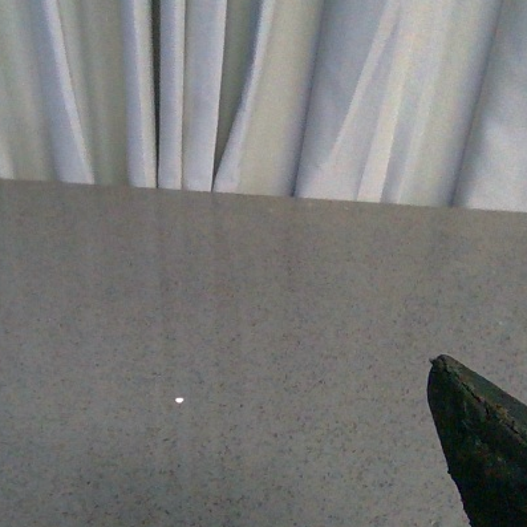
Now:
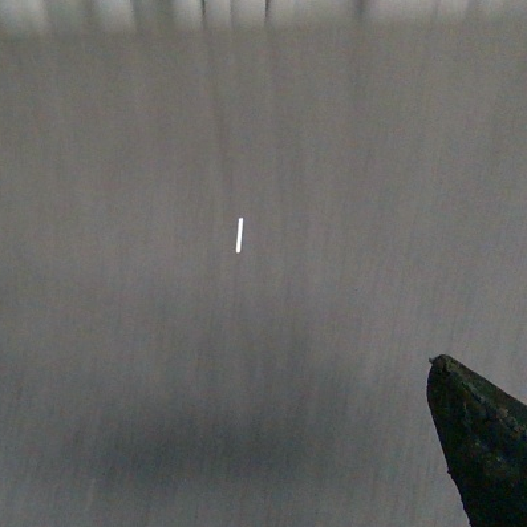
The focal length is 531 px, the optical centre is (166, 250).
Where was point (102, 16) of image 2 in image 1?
[64, 177]
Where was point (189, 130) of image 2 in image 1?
[135, 291]
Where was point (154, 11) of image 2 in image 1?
[112, 178]
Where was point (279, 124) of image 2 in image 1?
[218, 292]
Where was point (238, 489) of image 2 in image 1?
out of view
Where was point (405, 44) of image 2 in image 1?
[330, 230]
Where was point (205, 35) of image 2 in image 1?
[155, 203]
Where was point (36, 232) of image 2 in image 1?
out of view
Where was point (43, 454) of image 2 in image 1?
out of view
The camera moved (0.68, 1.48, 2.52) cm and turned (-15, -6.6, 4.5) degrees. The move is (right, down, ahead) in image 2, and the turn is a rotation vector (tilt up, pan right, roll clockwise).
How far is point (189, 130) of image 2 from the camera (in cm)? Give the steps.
In image 1: (135, 291)
Lens distortion: small
Without the rotation = (135, 291) rotated by (15, 6.6, -4.5) degrees = (194, 151)
Disparity in y = 151 - 130 = 21 px
Pixels from centre = 151 - 250 = -99 px
Depth = (focal length × move down - pixels from centre × move ahead) / disparity = (531 × 1.48 - (-99) × 2.52) / 21 = (785.88 - (-249.48)) / 21 = 1035.36 / 21 = 49.3 cm
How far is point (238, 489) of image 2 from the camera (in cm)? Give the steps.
In image 1: out of view, so can't triangulate
Depth ≈ 26.4 cm
